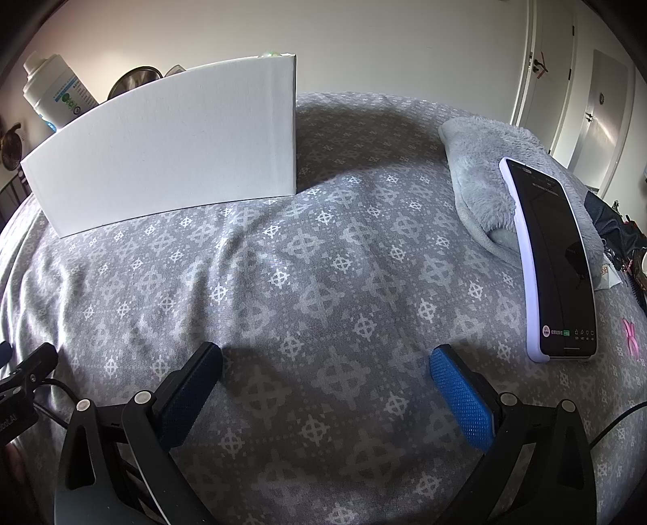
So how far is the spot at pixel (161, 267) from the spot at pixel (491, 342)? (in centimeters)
26.9 centimetres
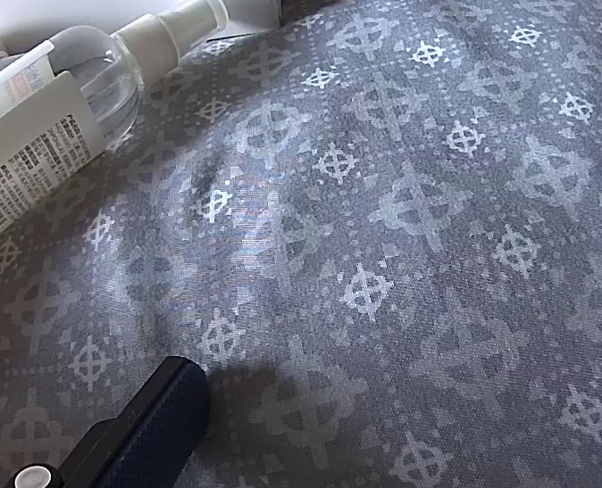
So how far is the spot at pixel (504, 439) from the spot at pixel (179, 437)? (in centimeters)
8.1 centimetres
